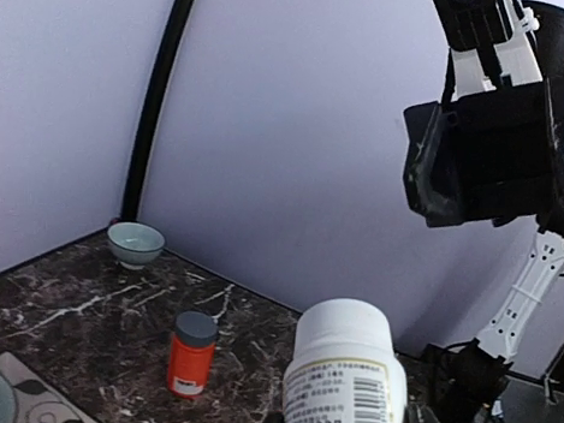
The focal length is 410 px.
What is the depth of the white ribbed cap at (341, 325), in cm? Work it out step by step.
Actual size ≈ 2.6 cm
Edge pixels: (297, 328), (388, 323)
Size in pixels = √((388 − 297)² + (328 − 323)²) = 91 px
Depth = focal length × actual size / size in pixels = 410 × 2.6 / 91 = 11.7 cm
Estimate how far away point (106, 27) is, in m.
0.59
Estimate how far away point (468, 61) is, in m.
0.22
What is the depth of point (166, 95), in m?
0.81
